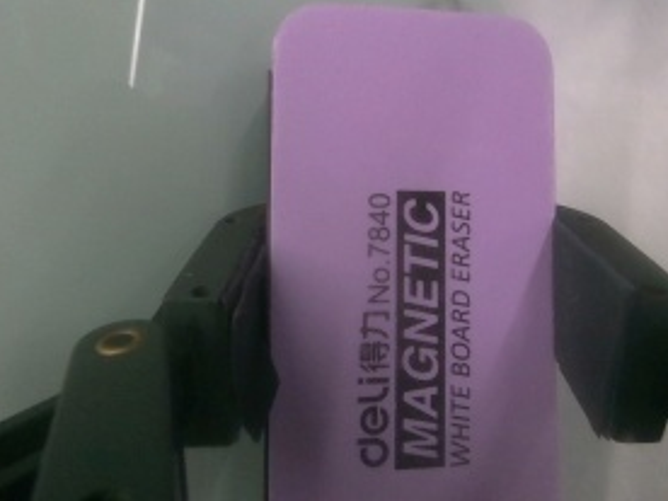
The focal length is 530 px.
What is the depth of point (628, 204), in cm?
17.0
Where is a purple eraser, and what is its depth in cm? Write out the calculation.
Pixel: (412, 219)
Endpoints: (269, 254), (550, 254)
Size in pixels = 550 − 269 = 281 px
True size ≈ 4.4 cm
Depth = focal length × true size / size in pixels = 530 × 4.4 / 281 = 8.3 cm
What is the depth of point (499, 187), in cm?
8.4
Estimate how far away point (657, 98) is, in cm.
18.9
